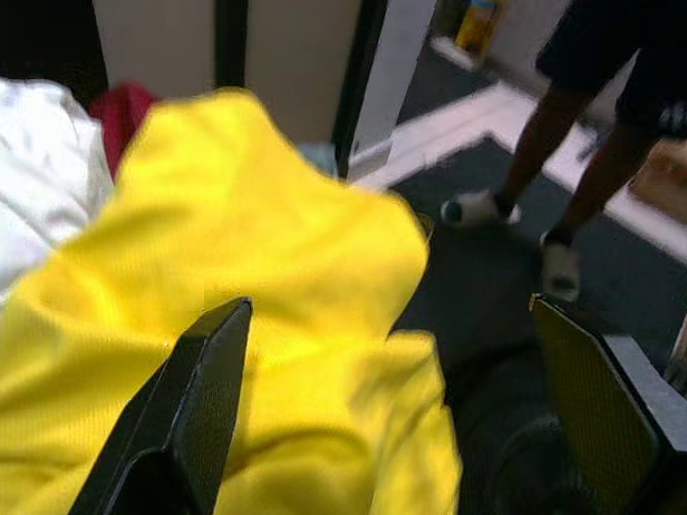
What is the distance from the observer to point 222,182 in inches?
6.37

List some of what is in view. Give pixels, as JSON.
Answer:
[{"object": "yellow jersey", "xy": [234, 291]}]

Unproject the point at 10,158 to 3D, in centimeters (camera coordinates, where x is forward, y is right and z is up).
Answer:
(20.5, -15.3, 4.5)

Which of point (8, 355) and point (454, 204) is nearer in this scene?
point (8, 355)

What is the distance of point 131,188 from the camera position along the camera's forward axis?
139 millimetres

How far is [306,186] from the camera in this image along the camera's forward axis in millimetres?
187

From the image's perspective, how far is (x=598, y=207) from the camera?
1.088m

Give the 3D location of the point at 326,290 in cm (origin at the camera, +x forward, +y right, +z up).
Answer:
(14.4, -0.6, -1.0)

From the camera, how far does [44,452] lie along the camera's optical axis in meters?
0.109

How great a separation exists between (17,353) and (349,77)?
100.6 centimetres

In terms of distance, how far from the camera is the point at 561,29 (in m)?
0.917

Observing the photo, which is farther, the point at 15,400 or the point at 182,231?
the point at 182,231

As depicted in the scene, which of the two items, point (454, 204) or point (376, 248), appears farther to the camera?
point (454, 204)

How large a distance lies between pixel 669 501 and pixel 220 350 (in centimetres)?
7.9

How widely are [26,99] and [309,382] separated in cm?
23.1

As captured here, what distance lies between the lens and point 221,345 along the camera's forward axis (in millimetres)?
90

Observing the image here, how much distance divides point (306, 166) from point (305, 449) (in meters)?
0.132

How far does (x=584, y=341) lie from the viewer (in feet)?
0.285
